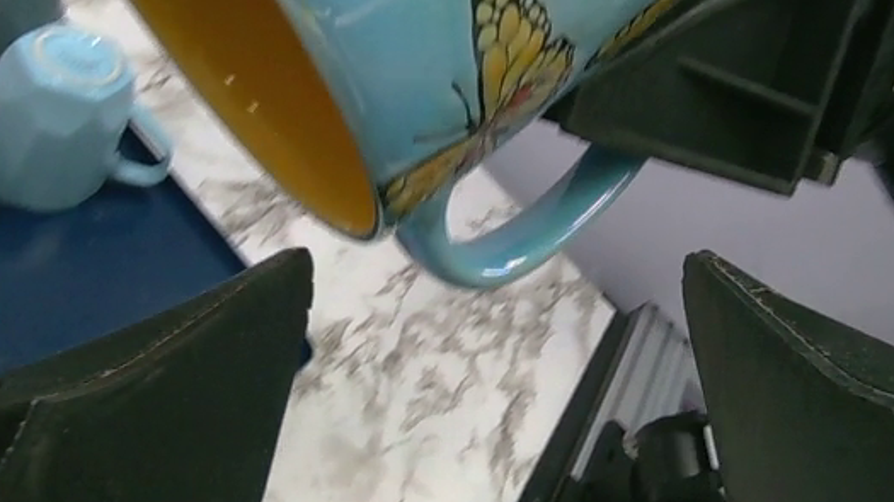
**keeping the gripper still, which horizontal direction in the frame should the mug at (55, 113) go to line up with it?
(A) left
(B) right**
B

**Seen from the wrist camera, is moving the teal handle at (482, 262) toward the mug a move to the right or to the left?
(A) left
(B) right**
A

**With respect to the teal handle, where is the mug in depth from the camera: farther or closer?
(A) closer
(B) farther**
B

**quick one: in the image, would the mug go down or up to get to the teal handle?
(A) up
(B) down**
B

